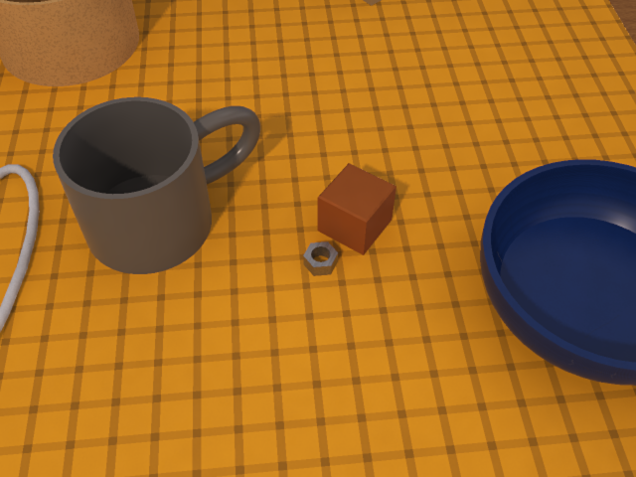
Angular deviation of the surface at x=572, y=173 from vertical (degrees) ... 3 degrees
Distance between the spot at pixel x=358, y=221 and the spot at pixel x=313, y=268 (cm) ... 3.5 centimetres
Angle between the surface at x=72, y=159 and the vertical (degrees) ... 0 degrees
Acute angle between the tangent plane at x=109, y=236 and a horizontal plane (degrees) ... 90 degrees
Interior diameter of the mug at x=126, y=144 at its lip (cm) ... 6.5 centimetres
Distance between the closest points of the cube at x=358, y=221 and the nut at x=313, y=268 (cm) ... 0.8 centimetres
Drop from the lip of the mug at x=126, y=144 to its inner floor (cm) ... 5.6 centimetres
